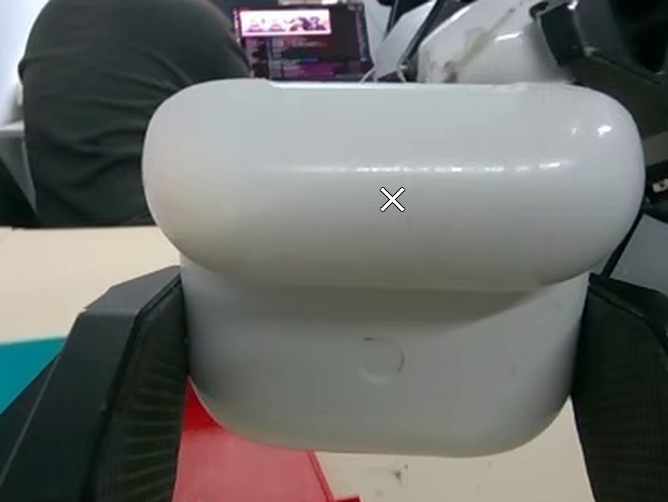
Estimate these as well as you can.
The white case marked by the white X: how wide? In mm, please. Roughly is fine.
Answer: ~50 mm
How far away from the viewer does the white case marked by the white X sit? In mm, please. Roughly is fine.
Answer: ~75 mm
